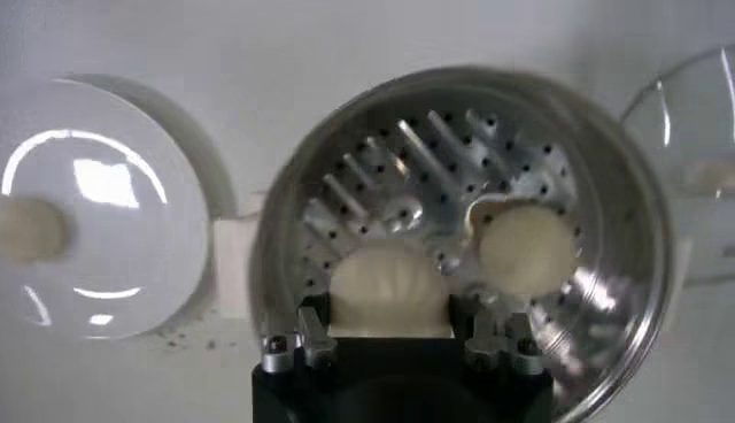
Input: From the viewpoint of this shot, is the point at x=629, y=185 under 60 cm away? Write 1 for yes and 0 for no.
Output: 1
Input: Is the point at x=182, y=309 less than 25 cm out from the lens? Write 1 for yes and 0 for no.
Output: 0
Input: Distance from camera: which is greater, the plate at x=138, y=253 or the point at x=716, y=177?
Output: The plate at x=138, y=253.
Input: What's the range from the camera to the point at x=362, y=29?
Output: Approx. 42.2 cm.
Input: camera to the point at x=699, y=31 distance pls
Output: Approx. 42.2 cm.
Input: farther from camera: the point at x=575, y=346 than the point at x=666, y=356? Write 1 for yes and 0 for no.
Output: 0
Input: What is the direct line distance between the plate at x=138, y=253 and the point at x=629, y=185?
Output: Approx. 53.3 cm.
